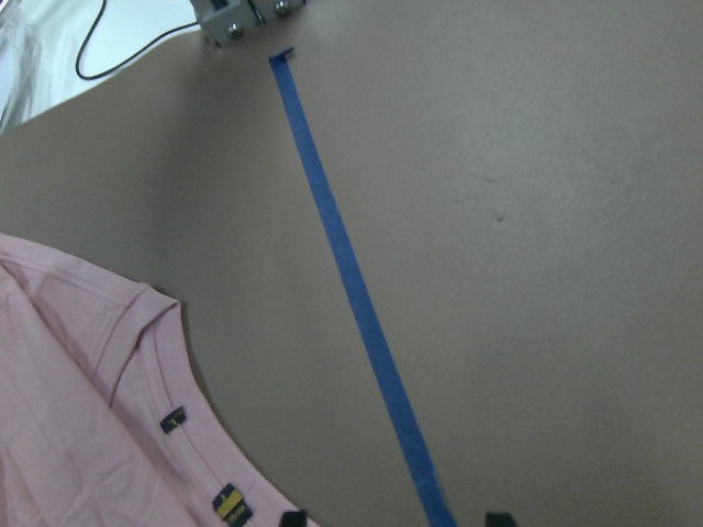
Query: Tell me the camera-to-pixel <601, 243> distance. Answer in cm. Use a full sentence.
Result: Along the camera's viewing axis, pixel <601, 243> is 21.9 cm out.
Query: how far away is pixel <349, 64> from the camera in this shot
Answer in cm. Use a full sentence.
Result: Pixel <349, 64> lies at roughly 29.8 cm from the camera.
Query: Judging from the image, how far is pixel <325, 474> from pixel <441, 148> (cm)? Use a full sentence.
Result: The vector from pixel <325, 474> to pixel <441, 148> has a length of 16.4 cm.
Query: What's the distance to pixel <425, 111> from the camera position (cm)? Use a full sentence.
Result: Pixel <425, 111> lies at roughly 27.1 cm from the camera.
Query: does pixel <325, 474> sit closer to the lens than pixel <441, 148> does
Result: Yes
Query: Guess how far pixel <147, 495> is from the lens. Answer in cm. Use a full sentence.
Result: The camera sees pixel <147, 495> at a depth of 23.1 cm.
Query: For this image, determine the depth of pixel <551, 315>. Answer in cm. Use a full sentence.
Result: The camera is separated from pixel <551, 315> by 21.3 cm.
